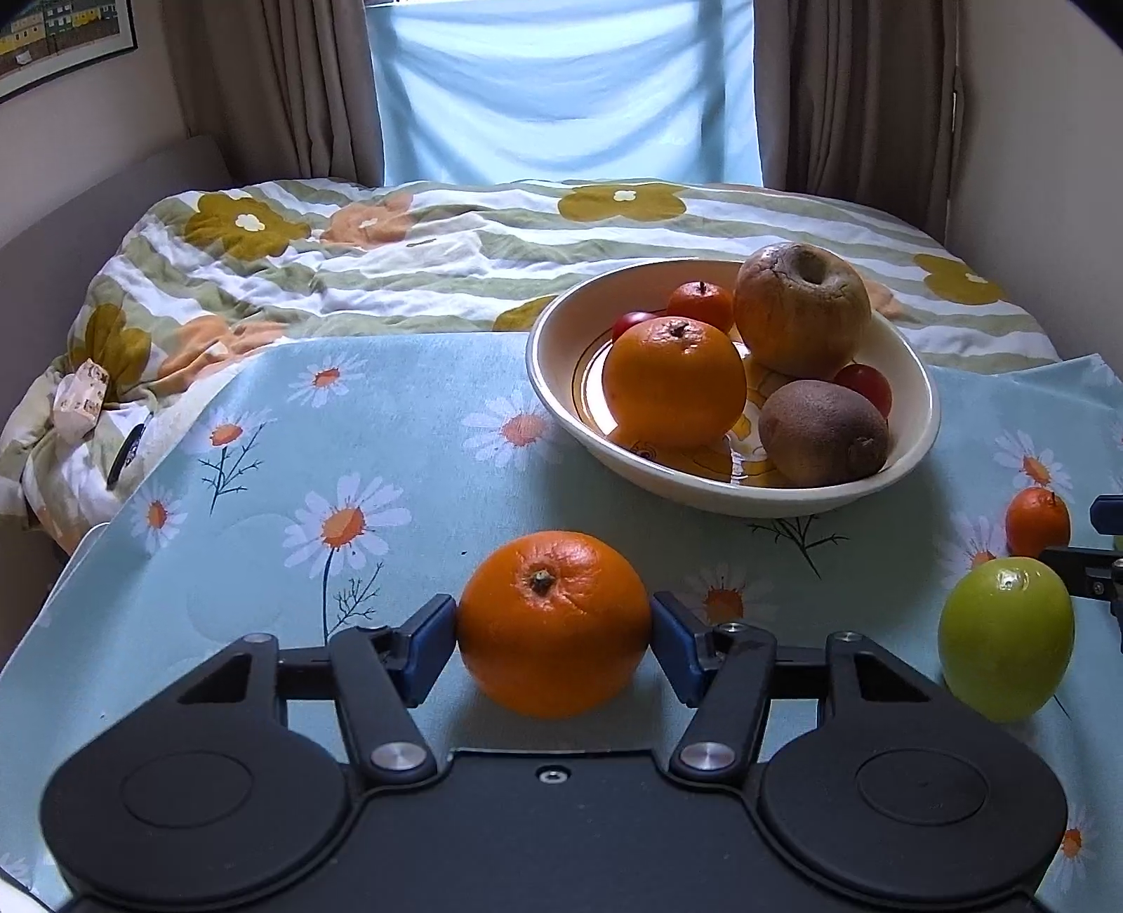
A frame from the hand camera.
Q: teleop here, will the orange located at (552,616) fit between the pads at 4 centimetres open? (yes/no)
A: No
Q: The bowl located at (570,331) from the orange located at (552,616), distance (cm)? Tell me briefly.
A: About 18.2 centimetres.
